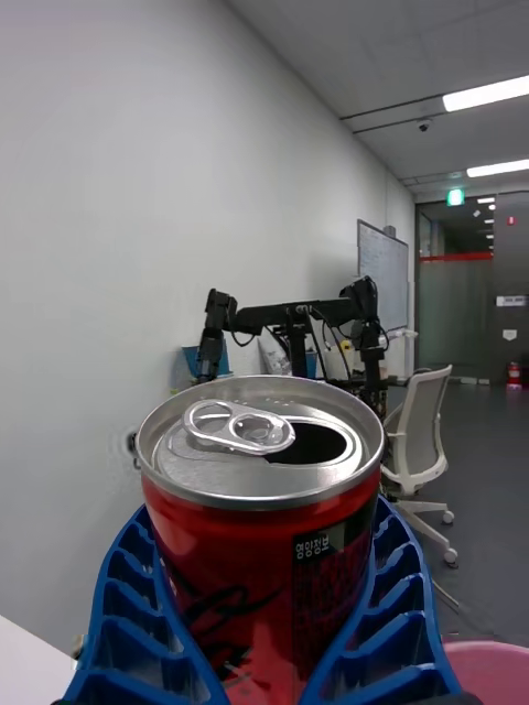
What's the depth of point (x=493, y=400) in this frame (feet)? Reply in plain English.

Point (x=493, y=400) is at a depth of 17.3 ft.

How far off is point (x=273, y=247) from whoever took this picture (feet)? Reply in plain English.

The z-distance from the camera to point (x=273, y=247) is 8.7 ft.

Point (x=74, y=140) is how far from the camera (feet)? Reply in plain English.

The distance from the camera to point (x=74, y=140) is 4.7 ft.

